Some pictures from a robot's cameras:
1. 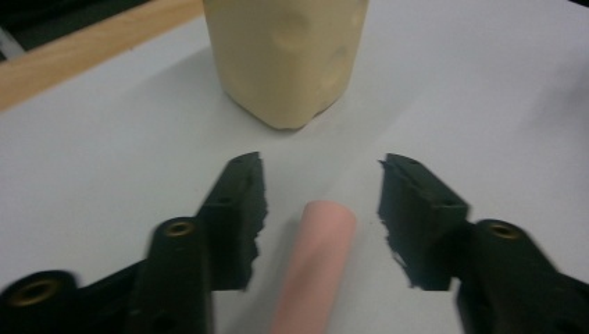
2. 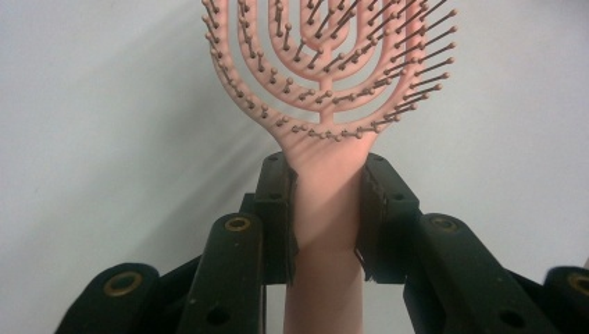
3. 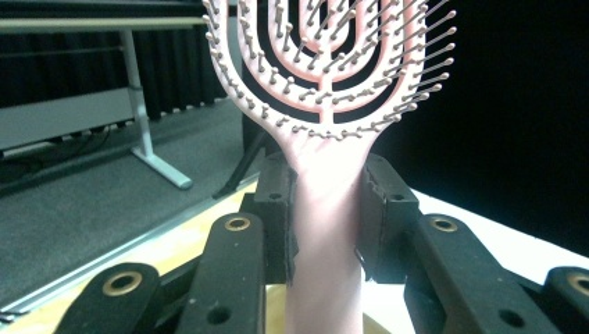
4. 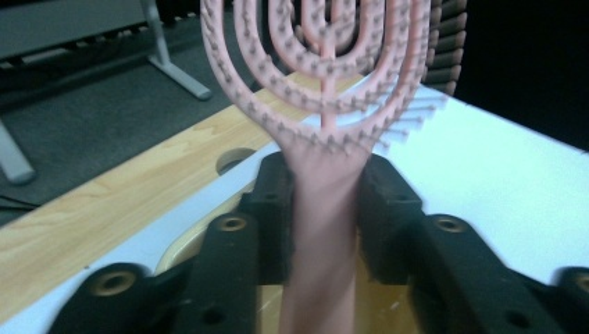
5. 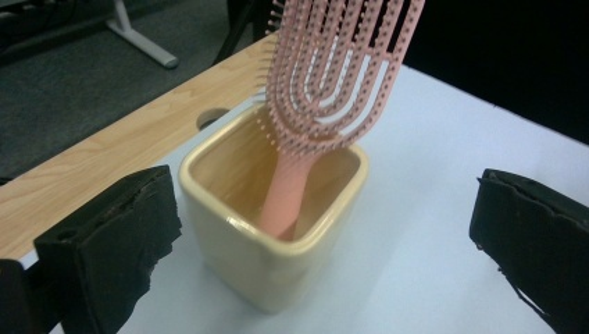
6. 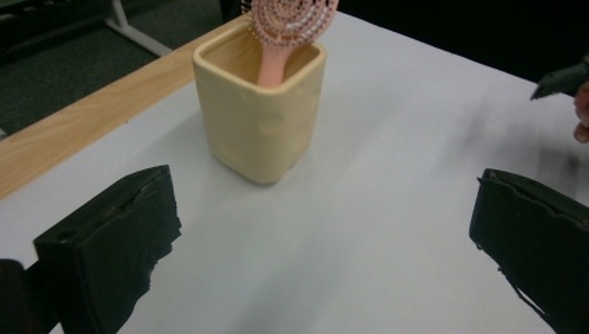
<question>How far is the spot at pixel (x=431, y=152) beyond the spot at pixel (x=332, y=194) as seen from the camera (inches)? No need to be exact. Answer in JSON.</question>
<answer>{"result_in": 2}</answer>
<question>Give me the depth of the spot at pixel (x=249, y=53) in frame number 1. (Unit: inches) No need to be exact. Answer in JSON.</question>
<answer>{"result_in": 7}</answer>
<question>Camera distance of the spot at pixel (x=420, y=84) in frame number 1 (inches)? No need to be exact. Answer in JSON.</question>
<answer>{"result_in": 10}</answer>
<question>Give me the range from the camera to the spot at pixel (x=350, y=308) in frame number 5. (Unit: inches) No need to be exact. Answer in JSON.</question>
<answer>{"result_in": 9}</answer>
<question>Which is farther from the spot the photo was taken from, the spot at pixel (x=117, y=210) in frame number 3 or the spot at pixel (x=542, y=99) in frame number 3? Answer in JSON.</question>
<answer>{"result": "spot at pixel (x=117, y=210) in frame number 3"}</answer>
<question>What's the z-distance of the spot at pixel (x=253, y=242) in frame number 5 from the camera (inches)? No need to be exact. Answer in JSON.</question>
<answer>{"result_in": 5}</answer>
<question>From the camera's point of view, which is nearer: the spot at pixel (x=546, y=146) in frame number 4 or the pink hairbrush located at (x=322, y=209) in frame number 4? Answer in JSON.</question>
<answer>{"result": "pink hairbrush located at (x=322, y=209) in frame number 4"}</answer>
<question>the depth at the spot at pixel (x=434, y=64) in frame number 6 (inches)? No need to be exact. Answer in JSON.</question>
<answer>{"result_in": 18}</answer>
